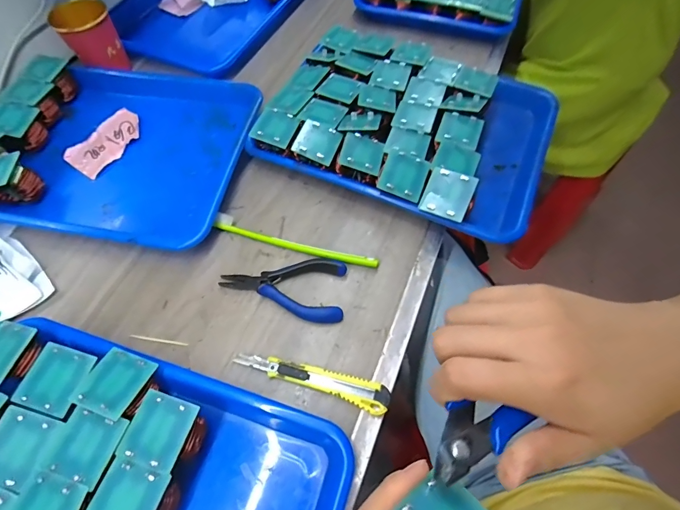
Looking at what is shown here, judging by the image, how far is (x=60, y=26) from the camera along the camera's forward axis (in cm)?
46.5

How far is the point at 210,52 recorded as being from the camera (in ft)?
1.87

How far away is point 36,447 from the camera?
26.4 centimetres

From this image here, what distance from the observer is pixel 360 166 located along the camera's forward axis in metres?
0.38

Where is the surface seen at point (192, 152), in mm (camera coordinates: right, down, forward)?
(-188, -131, 457)

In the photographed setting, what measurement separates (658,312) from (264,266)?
1.026 ft

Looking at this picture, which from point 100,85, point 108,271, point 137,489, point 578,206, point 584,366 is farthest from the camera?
point 578,206

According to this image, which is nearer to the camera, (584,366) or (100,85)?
(584,366)

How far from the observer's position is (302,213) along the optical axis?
0.41 meters

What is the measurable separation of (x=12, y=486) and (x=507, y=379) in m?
0.33

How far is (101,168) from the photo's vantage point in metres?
0.45

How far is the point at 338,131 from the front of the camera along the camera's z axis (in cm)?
40.2

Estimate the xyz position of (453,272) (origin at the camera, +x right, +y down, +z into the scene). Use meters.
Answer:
(0.138, 0.022, 0.439)

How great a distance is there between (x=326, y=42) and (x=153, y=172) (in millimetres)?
286

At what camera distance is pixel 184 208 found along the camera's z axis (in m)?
0.41

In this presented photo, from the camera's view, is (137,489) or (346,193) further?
(346,193)

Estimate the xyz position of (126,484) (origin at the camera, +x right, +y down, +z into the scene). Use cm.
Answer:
(-14.9, 16.0, 25.0)

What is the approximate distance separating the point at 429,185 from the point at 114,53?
0.48m

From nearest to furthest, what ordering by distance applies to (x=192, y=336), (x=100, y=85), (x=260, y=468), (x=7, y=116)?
(x=260, y=468)
(x=192, y=336)
(x=7, y=116)
(x=100, y=85)

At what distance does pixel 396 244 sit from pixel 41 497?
0.35 m

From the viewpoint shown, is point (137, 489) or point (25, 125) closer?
point (137, 489)

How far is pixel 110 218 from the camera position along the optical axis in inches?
15.90

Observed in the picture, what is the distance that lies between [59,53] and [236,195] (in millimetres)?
353
